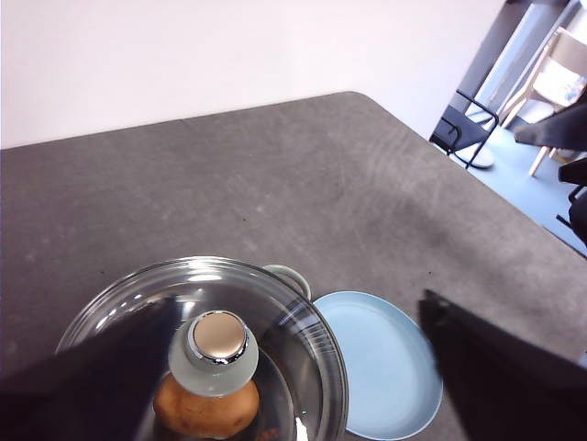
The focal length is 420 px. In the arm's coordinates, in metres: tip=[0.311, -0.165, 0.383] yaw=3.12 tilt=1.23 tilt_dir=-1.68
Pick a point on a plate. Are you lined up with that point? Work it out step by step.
Plate: at (394, 378)
Where the gripper would land if lowered vertically: below the picture
Offset right in the picture ≈ 0.018 m
Offset up in the picture ≈ -0.034 m, after correcting for the viewing angle (in raw pixels, the point is above the landing spot)
Picture right, in the arm's axes = (cos(yaw), sin(yaw)) = (cos(3.12), sin(3.12)) = (-1.000, 0.022)
Picture up, in the arm's axes = (-sin(yaw), cos(yaw)) = (-0.022, -1.000)
Move = offset right * picture right + offset up * picture up = 0.018 * (-1.000, 0.022) + (-0.034) * (-0.022, -1.000) = (-0.017, 0.034) m
New position = tip + move = (0.311, -0.165) + (-0.017, 0.034) = (0.294, -0.131) m
Distance to move = sqrt((-0.017)^2 + 0.034^2) = 0.038 m
Lined up (within 0.02 m)? 0.038 >= 0.02, so no
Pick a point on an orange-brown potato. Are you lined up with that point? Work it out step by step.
Orange-brown potato: at (225, 420)
Where the gripper would land if lowered vertically: below the picture
Offset right in the picture ≈ -0.004 m
Offset up in the picture ≈ 0.073 m
Picture right, in the arm's axes = (cos(yaw), sin(yaw)) = (cos(3.12), sin(3.12)) = (-1.000, 0.022)
Picture up, in the arm's axes = (-sin(yaw), cos(yaw)) = (-0.022, -1.000)
Move = offset right * picture right + offset up * picture up = -0.004 * (-1.000, 0.022) + 0.073 * (-0.022, -1.000) = (0.002, -0.073) m
New position = tip + move = (0.311, -0.165) + (0.002, -0.073) = (0.313, -0.238) m
Distance to move = sqrt(0.002^2 + (-0.073)^2) = 0.073 m
Lined up (within 0.02 m)? 0.073 >= 0.02, so no
